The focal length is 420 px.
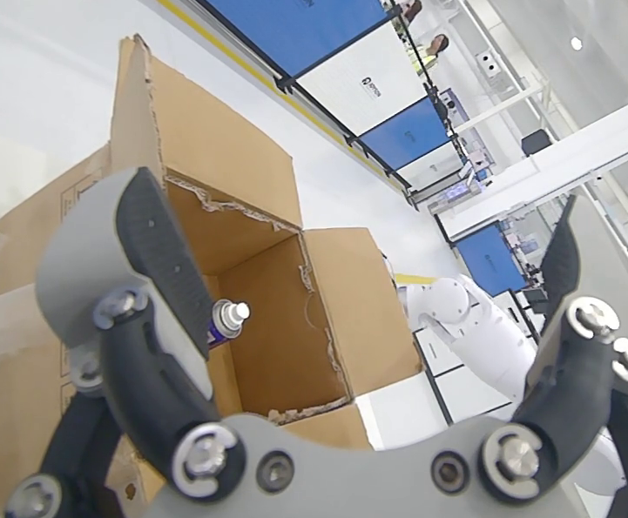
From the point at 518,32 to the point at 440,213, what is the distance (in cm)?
360.7

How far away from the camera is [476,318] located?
27.44 inches

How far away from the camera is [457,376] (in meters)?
3.095

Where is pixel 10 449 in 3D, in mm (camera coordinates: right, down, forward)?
(-211, 131, 326)

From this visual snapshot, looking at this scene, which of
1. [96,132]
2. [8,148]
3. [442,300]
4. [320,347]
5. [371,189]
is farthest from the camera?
[371,189]

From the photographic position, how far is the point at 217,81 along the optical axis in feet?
7.542

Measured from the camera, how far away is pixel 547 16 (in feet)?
19.687

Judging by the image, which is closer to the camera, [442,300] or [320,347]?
[320,347]

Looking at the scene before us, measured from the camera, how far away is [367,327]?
0.590 meters

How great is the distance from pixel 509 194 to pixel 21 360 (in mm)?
5878

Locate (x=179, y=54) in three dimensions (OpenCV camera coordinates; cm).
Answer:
(-70.3, -104.9, 206.0)

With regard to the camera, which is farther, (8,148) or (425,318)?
(425,318)

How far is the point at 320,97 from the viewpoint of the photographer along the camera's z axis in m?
3.432

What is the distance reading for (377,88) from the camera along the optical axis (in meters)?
3.540

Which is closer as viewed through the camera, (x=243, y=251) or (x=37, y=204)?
(x=37, y=204)

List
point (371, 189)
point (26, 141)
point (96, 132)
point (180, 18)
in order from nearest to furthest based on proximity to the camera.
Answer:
point (26, 141), point (96, 132), point (180, 18), point (371, 189)

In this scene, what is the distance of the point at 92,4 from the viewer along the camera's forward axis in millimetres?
1607

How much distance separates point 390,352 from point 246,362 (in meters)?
0.198

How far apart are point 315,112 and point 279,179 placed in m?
3.279

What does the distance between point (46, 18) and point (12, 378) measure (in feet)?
5.099

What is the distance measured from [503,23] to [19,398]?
8.116 m

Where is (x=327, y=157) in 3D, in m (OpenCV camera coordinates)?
(0.110, -0.859, 3.464)

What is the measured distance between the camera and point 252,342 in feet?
2.005
